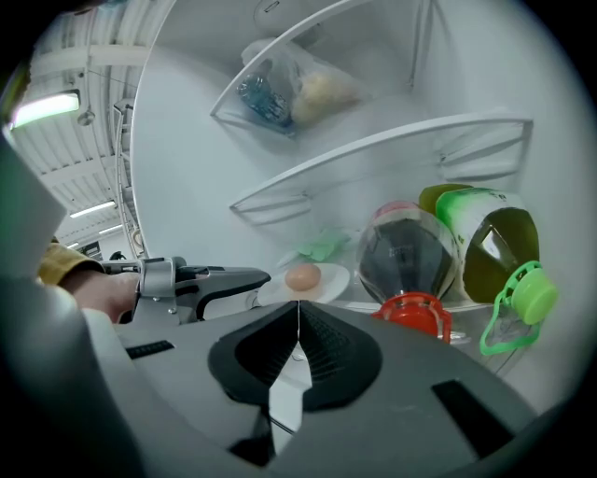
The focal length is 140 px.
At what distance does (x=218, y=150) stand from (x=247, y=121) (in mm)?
123

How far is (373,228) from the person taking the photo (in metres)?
0.144

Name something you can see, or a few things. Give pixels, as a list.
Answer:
- shelf (393, 140)
- bag (288, 94)

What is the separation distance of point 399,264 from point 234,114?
39.5 centimetres

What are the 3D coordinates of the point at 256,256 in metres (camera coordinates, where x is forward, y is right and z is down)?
(0.279, -0.086, 0.042)

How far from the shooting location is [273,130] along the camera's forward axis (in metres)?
0.344

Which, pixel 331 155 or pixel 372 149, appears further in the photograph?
pixel 372 149

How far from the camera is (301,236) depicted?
0.411 metres

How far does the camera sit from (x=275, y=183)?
16.6 centimetres

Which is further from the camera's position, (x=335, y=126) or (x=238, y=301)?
(x=335, y=126)

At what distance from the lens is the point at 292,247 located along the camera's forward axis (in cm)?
37.3

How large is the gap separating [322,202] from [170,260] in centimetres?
41.7

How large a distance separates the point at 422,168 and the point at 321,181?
284 millimetres

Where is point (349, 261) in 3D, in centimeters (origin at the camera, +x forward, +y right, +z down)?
(33.7, 12.5, 6.6)

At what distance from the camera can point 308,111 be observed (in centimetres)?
30.5

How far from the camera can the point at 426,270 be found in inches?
3.25

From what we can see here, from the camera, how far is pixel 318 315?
0.273 ft

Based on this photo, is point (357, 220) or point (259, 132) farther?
point (357, 220)
